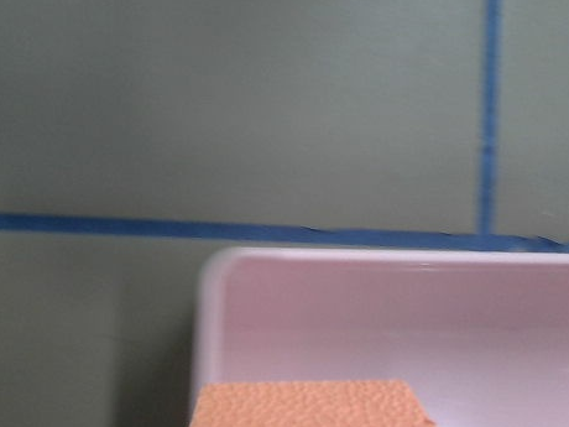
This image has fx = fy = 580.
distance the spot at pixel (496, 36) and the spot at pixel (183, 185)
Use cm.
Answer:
21.1
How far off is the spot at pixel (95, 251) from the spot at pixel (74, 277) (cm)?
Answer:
1.8
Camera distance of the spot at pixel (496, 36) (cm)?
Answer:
36.0
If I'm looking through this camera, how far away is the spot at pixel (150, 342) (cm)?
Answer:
32.2
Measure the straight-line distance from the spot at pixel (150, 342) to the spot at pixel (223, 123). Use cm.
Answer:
13.2
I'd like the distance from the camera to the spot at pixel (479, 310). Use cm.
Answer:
34.6
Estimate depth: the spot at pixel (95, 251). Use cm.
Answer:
32.1
